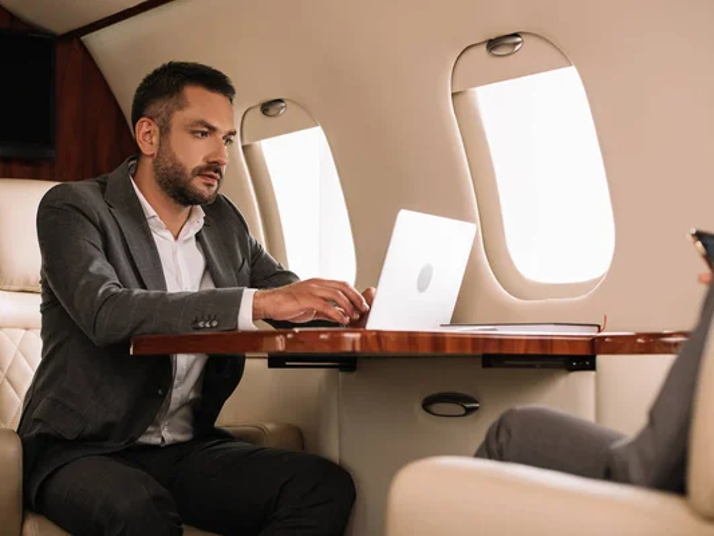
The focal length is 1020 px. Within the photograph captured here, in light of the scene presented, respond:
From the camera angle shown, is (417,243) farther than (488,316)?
No

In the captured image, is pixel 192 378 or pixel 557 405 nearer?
pixel 557 405

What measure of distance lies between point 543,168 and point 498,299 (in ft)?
2.05

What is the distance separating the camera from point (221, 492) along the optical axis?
254cm

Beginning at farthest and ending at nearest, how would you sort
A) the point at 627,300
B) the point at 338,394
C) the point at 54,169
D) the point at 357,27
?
the point at 54,169 > the point at 357,27 > the point at 627,300 > the point at 338,394

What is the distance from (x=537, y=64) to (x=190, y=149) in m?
1.49

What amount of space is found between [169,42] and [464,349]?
378 centimetres

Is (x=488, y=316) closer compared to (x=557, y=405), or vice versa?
(x=557, y=405)

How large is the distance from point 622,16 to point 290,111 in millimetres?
2116

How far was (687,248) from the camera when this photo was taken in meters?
3.42

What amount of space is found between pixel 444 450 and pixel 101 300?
2.88ft

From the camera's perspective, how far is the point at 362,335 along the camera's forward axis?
1.81 m

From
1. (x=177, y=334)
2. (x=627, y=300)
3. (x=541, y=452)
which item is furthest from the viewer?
(x=627, y=300)

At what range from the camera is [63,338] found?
2.65 meters

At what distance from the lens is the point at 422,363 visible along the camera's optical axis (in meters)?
2.41

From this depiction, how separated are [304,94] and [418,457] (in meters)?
2.82

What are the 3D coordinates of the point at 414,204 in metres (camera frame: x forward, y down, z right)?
(4.57, -0.29, 0.26)

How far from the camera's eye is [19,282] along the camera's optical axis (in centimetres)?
388

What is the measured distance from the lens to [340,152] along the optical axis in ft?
16.0

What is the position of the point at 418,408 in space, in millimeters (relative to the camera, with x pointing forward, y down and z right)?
(2457, 339, 149)

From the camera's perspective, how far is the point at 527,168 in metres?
4.40

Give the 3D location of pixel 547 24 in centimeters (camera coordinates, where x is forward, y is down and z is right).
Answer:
(365, -87, 68)

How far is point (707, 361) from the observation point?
3.48ft
